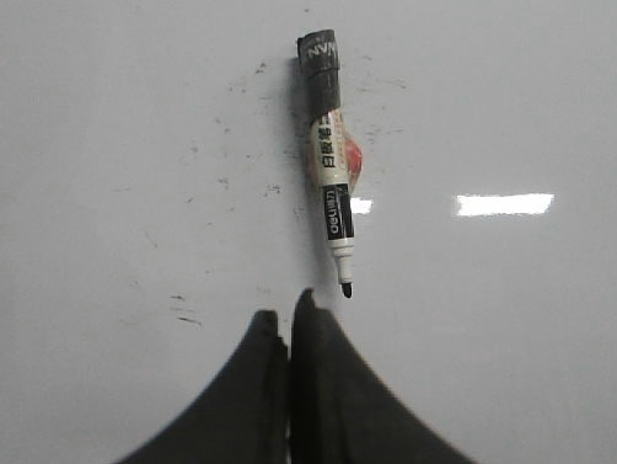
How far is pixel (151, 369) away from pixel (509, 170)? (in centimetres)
23 centimetres
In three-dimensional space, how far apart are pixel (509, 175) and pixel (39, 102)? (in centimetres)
26 centimetres
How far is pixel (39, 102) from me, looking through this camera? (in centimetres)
33 centimetres
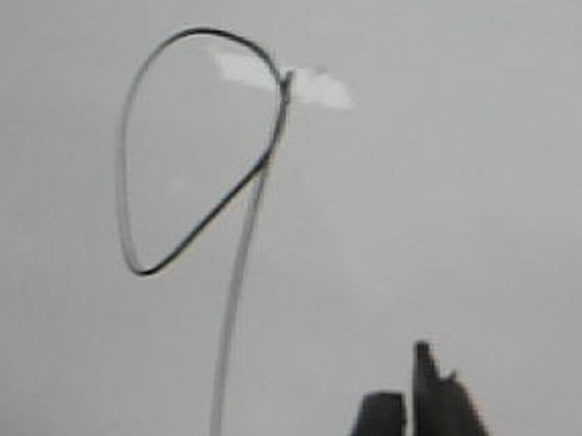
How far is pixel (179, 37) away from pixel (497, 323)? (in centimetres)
20 centimetres
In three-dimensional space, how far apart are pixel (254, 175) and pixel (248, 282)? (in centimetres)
5 centimetres
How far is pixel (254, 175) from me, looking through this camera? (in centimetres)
44 centimetres
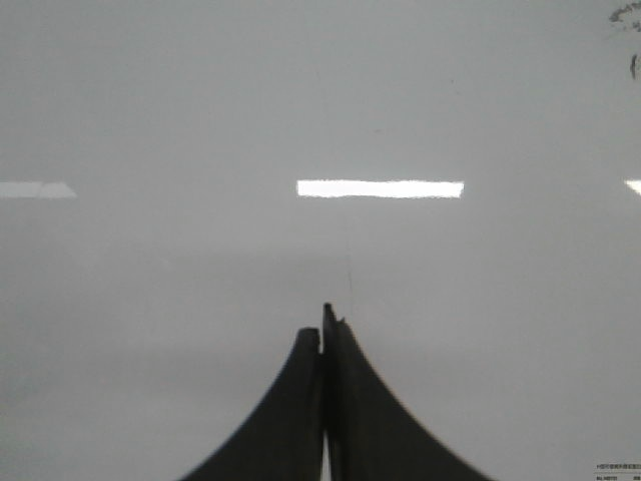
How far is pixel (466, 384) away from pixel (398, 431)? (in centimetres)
27 centimetres
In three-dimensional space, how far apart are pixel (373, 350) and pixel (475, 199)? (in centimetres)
12 centimetres
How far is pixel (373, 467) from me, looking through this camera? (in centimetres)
6 centimetres
